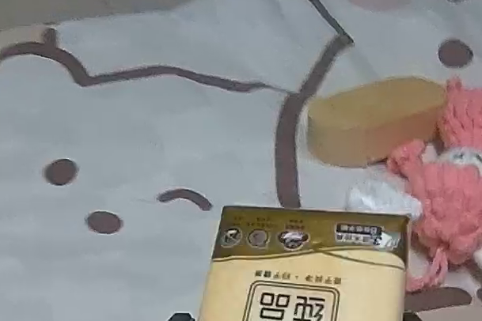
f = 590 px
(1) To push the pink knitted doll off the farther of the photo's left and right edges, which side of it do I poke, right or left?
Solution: Right
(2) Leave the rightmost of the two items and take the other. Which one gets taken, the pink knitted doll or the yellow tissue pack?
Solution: The yellow tissue pack
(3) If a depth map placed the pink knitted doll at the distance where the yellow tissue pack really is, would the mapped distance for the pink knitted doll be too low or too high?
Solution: Too low
